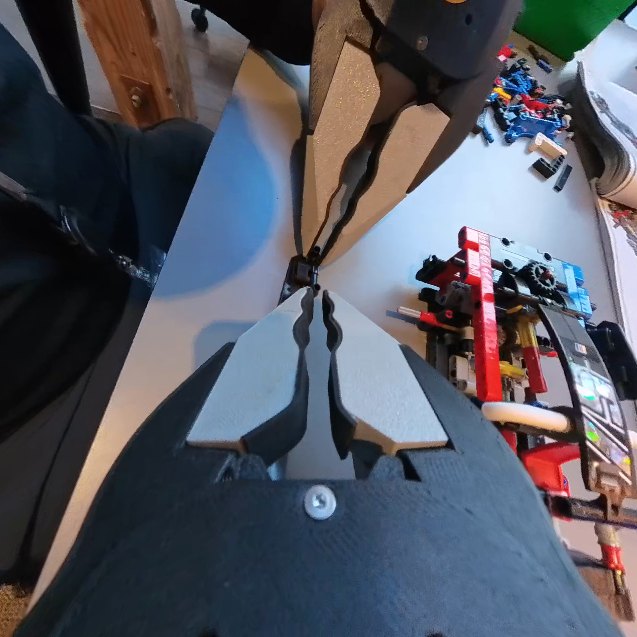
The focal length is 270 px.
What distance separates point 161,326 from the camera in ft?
0.482

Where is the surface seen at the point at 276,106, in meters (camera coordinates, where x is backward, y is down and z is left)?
(-0.221, -0.175, 0.034)

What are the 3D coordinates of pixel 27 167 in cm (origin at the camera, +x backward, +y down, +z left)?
(-15.1, -8.5, 16.4)

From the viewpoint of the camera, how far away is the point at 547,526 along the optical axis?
50mm

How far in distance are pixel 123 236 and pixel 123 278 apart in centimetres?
3.7

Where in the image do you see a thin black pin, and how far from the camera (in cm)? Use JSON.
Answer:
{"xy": [316, 248], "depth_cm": 17.1}

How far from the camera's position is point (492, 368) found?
0.433 feet

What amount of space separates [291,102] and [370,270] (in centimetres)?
16.3

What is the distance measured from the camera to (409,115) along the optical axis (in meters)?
0.138

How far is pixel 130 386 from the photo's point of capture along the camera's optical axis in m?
0.134

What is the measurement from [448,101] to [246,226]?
0.434ft

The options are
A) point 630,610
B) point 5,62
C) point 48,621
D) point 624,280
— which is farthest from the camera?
point 624,280

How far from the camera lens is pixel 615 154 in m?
0.283

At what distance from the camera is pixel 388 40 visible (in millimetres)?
126

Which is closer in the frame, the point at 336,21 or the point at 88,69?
the point at 336,21

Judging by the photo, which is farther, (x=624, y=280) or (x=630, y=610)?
(x=624, y=280)

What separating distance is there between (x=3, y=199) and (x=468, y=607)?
237mm

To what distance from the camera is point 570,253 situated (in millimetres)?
255
